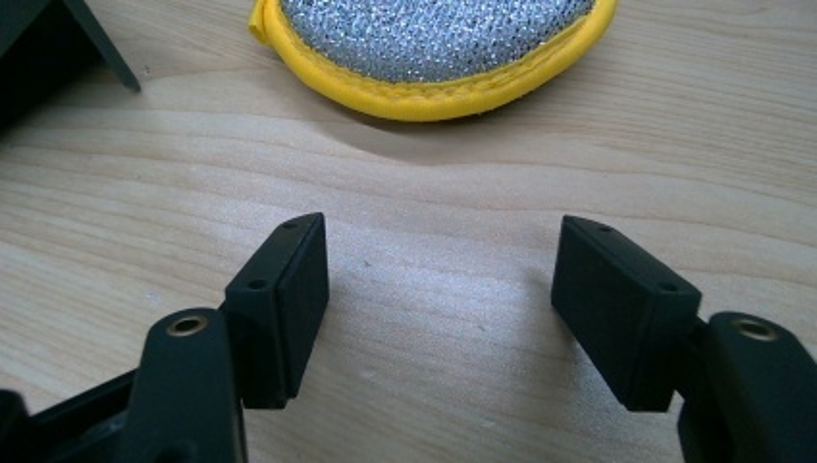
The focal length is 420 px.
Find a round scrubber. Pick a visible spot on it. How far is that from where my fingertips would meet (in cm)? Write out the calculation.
Where the fingertips would meet: at (440, 263), depth ≈ 11.2 cm
Round scrubber: at (413, 60), depth ≈ 11.3 cm
Ahead = object depth − fingertip depth = 11.3 − 11.2 = 0.1 cm
Right of the fingertips ≈ -0.7 cm
Down from the fingertips ≈ -5.5 cm
Distance = √(ahead² + right² + down²) = √(0.1² + (-0.7)² + (-5.5)²) = 5.5 cm
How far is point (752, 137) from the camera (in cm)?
13.6
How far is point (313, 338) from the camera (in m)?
0.084
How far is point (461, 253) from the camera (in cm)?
11.5
